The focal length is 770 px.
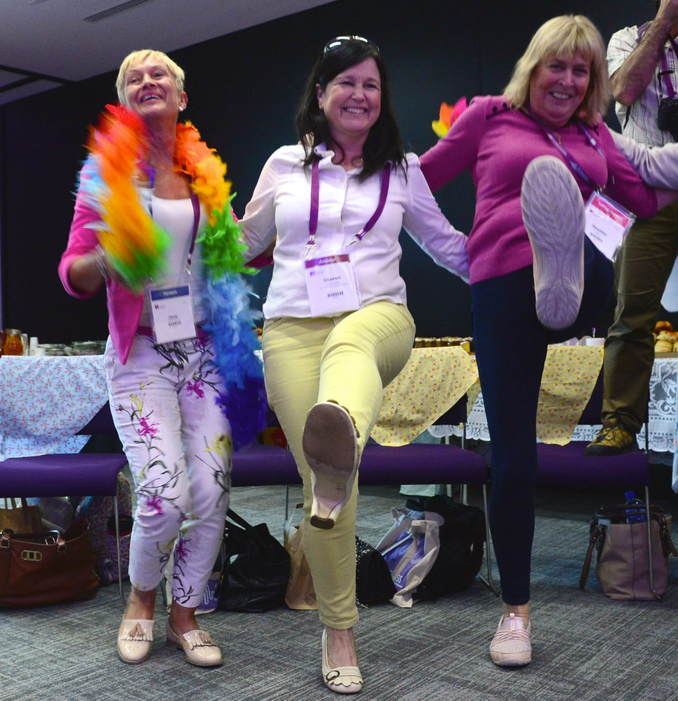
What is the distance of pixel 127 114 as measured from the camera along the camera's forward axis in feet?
6.54

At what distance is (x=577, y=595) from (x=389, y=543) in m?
0.69

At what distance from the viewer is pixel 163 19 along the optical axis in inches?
266

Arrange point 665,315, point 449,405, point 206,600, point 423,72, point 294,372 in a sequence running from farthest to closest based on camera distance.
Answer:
point 423,72
point 665,315
point 449,405
point 206,600
point 294,372

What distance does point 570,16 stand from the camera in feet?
6.41

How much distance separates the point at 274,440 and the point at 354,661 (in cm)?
180

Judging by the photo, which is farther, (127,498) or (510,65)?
(510,65)

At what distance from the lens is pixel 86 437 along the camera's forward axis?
10.7 ft

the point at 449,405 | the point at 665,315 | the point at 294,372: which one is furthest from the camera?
the point at 665,315

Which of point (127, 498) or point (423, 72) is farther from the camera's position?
point (423, 72)

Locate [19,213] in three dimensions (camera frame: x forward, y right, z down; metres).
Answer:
(8.73, -3.63, -1.56)

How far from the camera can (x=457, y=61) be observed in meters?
5.52

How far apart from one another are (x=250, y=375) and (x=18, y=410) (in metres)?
1.46

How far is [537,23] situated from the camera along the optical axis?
16.9ft

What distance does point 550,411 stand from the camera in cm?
308

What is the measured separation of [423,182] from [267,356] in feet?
2.05

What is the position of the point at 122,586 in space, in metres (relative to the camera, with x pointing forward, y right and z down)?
(2.82, -0.80, 0.87)

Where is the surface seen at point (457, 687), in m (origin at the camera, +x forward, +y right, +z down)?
(1.88, 0.29, 0.83)

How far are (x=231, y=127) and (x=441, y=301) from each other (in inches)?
107

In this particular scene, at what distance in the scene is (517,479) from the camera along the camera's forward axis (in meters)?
1.94

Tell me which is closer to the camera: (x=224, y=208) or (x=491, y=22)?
(x=224, y=208)

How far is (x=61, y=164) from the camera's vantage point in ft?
27.7

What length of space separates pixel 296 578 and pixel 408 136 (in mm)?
4041
